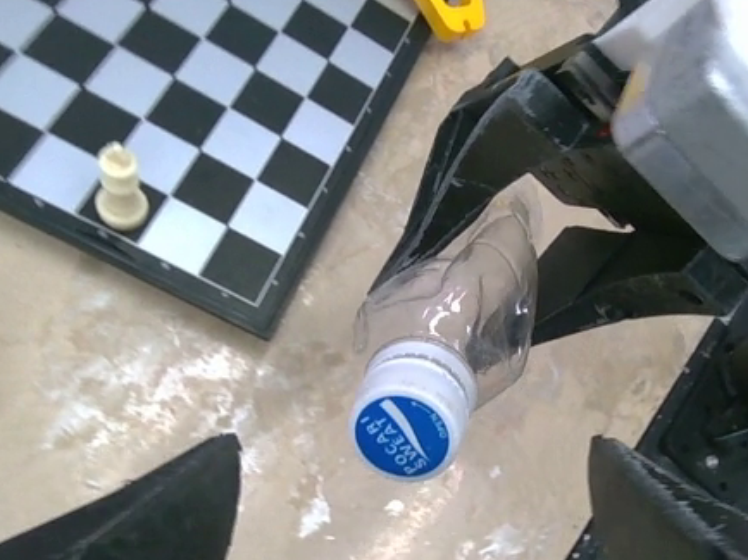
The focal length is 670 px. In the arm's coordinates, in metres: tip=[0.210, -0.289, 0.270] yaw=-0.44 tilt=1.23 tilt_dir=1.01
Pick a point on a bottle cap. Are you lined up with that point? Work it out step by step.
Bottle cap: at (416, 397)
Going straight down, the gripper lands at: (380, 469)
Gap right in the picture ≈ 0.005 m
Gap up in the picture ≈ 0.016 m
Picture right, in the arm's axes = (cos(yaw), sin(yaw)) = (cos(-0.44), sin(-0.44)) = (0.905, -0.426)
Picture up, in the arm's axes = (-sin(yaw), cos(yaw)) = (0.426, 0.905)
Move = gap right * picture right + gap up * picture up = 0.005 * (0.905, -0.426) + 0.016 * (0.426, 0.905) = (0.011, 0.012) m
New position = tip + move = (0.210, -0.289) + (0.011, 0.012) = (0.221, -0.277) m
Length of the move = sqrt(0.011^2 + 0.012^2) = 0.016 m
Lined up (within 0.02 m)? 0.016 < 0.02, so yes
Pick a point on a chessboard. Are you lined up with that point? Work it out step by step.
Chessboard: at (236, 49)
Going straight down, the gripper lands at: (380, 469)
Gap right in the picture ≈ -0.055 m
Gap up in the picture ≈ 0.293 m
Picture right, in the arm's axes = (cos(yaw), sin(yaw)) = (cos(-0.44), sin(-0.44)) = (0.905, -0.426)
Picture up, in the arm's axes = (-sin(yaw), cos(yaw)) = (0.426, 0.905)
Move = gap right * picture right + gap up * picture up = -0.055 * (0.905, -0.426) + 0.293 * (0.426, 0.905) = (0.075, 0.289) m
New position = tip + move = (0.210, -0.289) + (0.075, 0.289) = (0.285, 0.000) m
Length of the move = sqrt(0.075^2 + 0.289^2) = 0.299 m
Lined up (within 0.02 m)? 0.299 >= 0.02, so no
